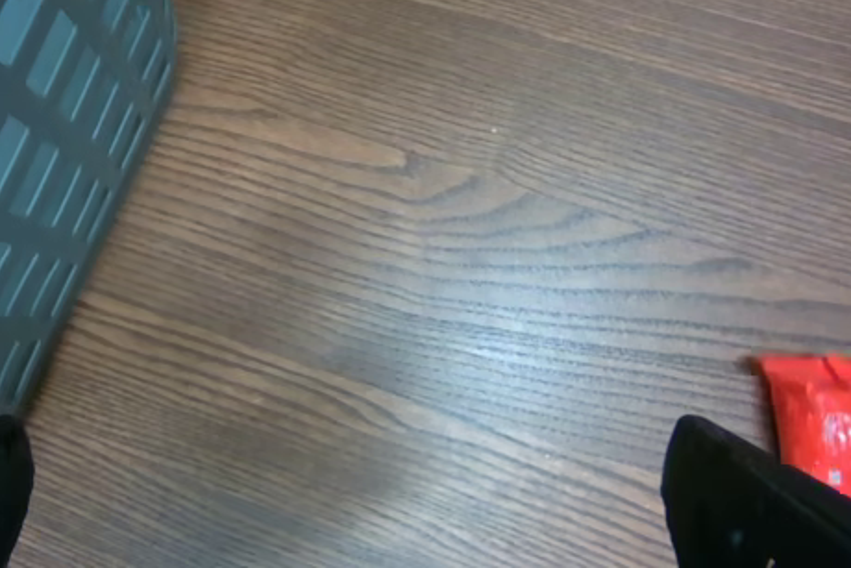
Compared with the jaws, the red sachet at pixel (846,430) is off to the right.
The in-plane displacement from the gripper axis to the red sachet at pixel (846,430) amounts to 0.224 m to the right and 0.120 m down.
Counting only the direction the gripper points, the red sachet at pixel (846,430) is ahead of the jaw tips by 0.128 m.
